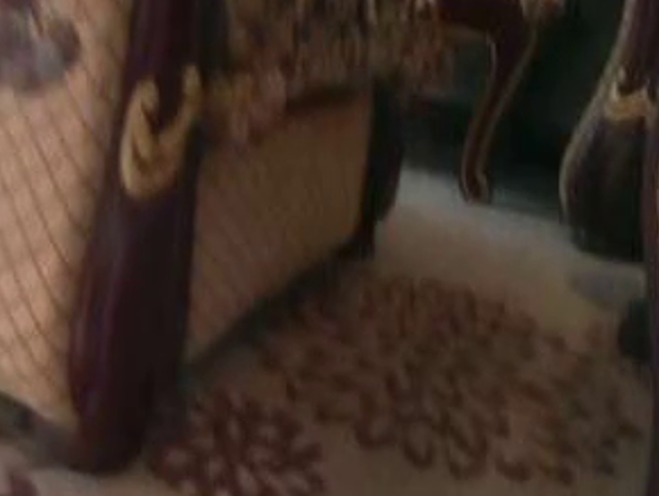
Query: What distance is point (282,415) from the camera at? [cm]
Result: 92.4
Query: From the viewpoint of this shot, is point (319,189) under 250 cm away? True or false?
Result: true
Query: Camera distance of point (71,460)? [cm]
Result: 72.6
